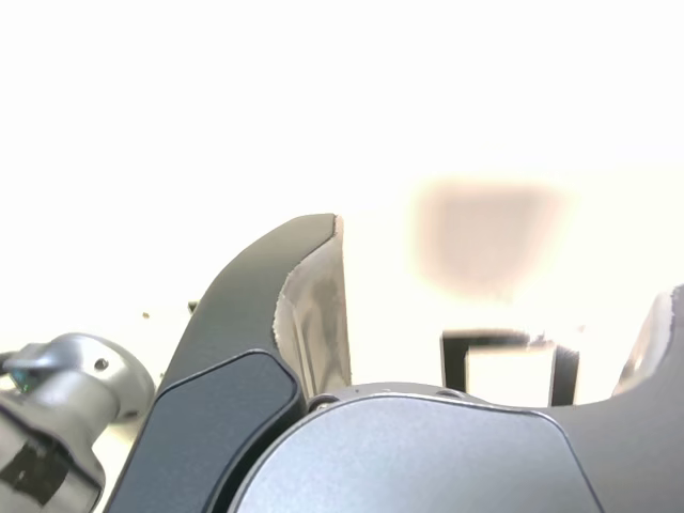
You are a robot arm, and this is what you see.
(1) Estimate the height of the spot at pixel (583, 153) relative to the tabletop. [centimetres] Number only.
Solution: 0
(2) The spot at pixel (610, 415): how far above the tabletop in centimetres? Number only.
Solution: 21
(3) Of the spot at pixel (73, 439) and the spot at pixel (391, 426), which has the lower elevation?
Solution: spot at pixel (73, 439)
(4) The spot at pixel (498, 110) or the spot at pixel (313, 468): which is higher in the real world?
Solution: spot at pixel (313, 468)
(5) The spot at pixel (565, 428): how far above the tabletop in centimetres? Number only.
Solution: 21
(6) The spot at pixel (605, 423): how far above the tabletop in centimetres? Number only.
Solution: 21
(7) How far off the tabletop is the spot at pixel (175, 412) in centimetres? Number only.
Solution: 21
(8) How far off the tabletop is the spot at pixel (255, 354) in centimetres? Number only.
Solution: 20
